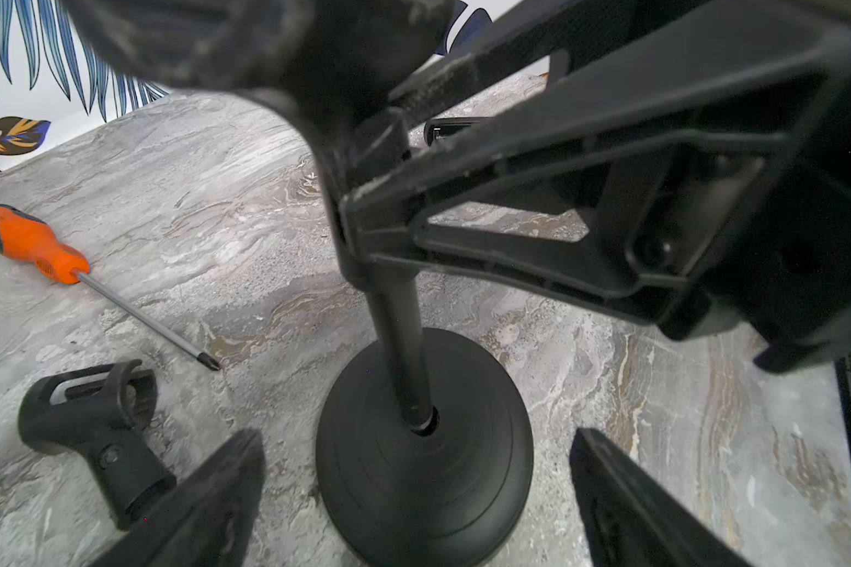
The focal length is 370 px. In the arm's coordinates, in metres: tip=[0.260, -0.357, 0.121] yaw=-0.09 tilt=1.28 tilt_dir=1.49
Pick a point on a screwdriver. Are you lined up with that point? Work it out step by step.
Screwdriver: at (20, 236)
Spot straight below the gripper: (426, 534)
Error right in the image: about -0.300 m
Error up in the image: about 0.166 m
Image right, in the arm's axes = (cos(yaw), sin(yaw)) = (cos(-0.09), sin(-0.09)) = (0.996, -0.090)
Image up, in the arm's axes = (-sin(yaw), cos(yaw)) = (0.090, 0.996)
Move = error right * image right + error up * image up = -0.300 * (0.996, -0.090) + 0.166 * (0.090, 0.996) = (-0.284, 0.192) m
New position = tip + move = (0.260, -0.357) + (-0.284, 0.192) = (-0.024, -0.165) m
Length of the move = sqrt((-0.284)^2 + 0.192^2) = 0.343 m
Lined up (within 0.02 m)? 0.343 >= 0.02, so no
